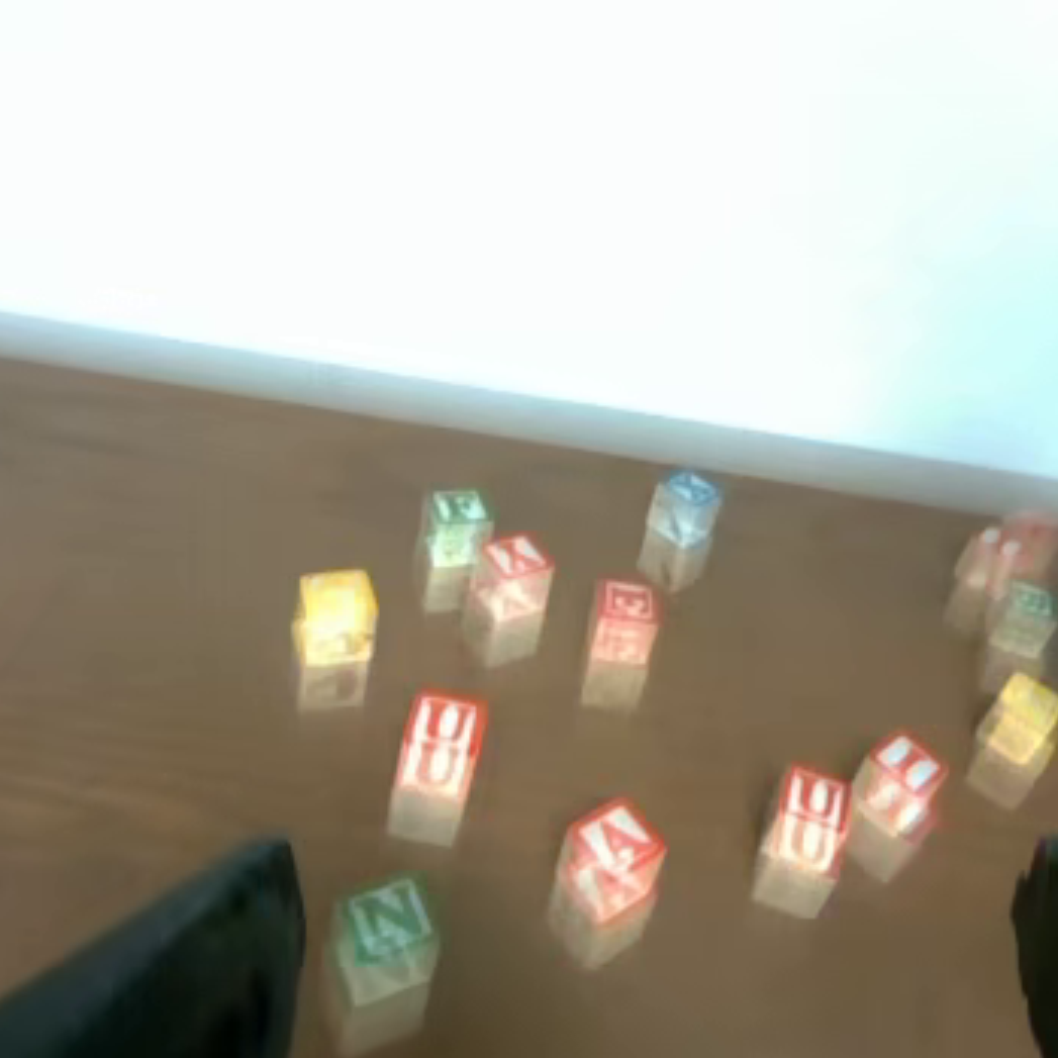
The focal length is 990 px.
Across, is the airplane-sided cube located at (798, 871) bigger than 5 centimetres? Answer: no
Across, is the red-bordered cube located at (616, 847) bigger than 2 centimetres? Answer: yes
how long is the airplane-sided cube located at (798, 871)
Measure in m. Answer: 0.060 metres
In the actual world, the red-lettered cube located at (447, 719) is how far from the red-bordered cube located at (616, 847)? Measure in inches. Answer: 3.5 inches
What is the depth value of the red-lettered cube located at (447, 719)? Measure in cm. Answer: 40.7 centimetres
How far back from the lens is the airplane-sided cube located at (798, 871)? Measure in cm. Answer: 42.8 centimetres
